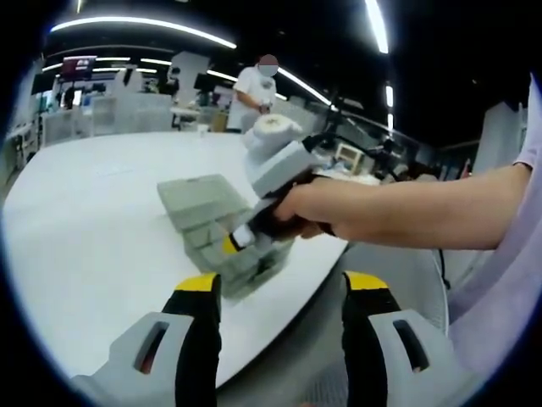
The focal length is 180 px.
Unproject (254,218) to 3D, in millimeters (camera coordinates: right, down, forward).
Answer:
(-24, 22, 186)

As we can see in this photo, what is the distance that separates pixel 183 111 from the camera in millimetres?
2646

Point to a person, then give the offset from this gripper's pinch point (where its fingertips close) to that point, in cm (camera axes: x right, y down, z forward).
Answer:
[257,93], offset (-17.7, -98.7, 131.5)

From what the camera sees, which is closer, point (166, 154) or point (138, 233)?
point (138, 233)

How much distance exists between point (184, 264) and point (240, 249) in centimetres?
11.1

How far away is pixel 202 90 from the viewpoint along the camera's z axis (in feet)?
10.24

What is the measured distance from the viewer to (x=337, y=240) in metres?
0.44

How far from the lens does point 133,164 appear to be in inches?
18.39

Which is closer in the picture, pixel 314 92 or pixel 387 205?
pixel 387 205

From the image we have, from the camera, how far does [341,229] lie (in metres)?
0.15

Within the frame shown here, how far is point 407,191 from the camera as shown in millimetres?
118

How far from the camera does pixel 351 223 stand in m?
0.14

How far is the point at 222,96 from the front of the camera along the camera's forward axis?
435.3 centimetres

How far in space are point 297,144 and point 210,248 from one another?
231 mm

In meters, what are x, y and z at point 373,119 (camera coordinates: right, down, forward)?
(2.826, -2.288, 4.464)

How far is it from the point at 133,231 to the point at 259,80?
5.301 feet

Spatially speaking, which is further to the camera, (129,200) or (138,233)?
(129,200)

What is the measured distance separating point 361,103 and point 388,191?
5.67 meters
